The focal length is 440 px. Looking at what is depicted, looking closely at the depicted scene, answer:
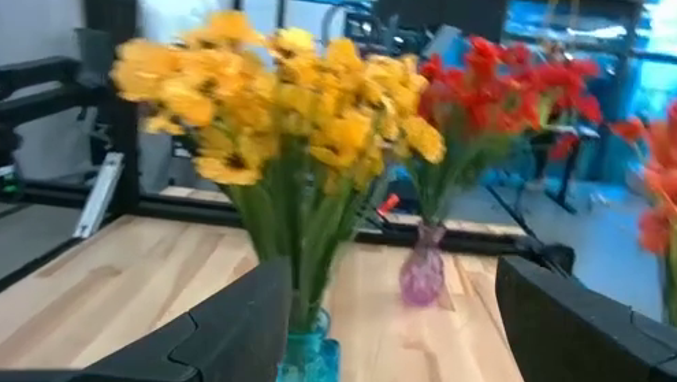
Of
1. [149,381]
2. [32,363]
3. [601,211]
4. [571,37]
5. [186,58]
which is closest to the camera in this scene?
[149,381]

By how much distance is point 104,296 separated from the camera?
530mm

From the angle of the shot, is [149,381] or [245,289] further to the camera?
[245,289]

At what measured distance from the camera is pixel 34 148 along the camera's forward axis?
125.28 inches

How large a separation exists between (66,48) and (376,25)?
9.574ft

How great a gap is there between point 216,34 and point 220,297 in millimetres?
220

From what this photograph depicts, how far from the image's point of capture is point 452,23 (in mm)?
4744

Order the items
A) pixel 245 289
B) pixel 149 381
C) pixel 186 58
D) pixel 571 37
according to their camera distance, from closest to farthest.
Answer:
pixel 149 381, pixel 245 289, pixel 186 58, pixel 571 37

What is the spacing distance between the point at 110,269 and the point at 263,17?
452.3cm

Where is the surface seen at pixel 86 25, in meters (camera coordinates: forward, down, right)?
(3.249, -1.172, -1.778)

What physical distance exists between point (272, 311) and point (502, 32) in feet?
17.148

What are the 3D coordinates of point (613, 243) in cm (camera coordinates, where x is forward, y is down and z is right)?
(332.6, 40.4, 214.9)

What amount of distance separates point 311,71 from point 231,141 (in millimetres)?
56

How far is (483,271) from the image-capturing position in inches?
27.79

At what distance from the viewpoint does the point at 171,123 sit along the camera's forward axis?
0.194 metres

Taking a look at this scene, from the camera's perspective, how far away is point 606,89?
14.999 feet

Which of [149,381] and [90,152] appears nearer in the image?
[149,381]

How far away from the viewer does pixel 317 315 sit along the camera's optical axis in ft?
0.979

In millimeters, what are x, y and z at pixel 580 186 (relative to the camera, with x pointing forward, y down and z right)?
(4561, -46, 2571)

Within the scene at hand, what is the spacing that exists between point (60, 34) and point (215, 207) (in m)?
3.092

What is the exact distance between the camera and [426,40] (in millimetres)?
4764

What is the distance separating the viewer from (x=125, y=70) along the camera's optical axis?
0.731ft

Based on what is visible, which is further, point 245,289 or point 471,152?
point 471,152
